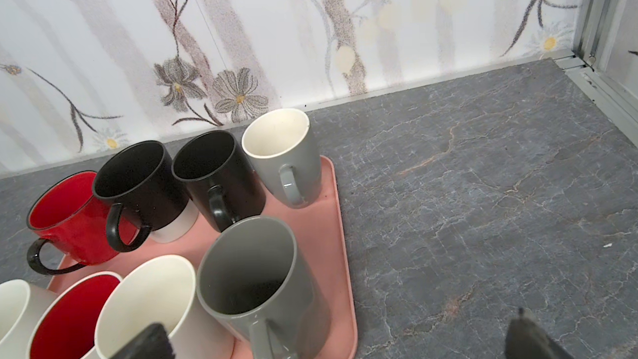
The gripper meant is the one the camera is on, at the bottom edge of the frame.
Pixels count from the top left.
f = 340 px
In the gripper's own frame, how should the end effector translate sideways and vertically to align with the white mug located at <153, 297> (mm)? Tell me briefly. Move the gripper 162 mm left and 158 mm down.
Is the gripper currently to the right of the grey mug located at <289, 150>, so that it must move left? Yes.
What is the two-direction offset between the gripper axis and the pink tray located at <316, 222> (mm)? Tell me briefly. Move 21 mm left and 171 mm down.
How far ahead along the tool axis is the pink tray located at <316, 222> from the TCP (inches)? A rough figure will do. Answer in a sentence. Counting only the direction the gripper points, the pink tray located at <316, 222> is ahead of the jaw tips by 11 in.
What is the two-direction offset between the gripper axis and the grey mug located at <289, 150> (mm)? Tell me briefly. You'd move 46 mm left and 73 mm down.
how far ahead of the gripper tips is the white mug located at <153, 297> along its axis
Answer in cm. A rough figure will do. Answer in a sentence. The forward distance from the fingertips along the tool axis to the white mug located at <153, 297> is 15 cm.
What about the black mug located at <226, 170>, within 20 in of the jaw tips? Yes.
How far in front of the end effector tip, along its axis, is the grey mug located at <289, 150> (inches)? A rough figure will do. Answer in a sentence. The along-axis distance from the fingertips to the grey mug located at <289, 150> works out to 10 in.
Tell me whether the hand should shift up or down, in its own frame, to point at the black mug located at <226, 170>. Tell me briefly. Move down.
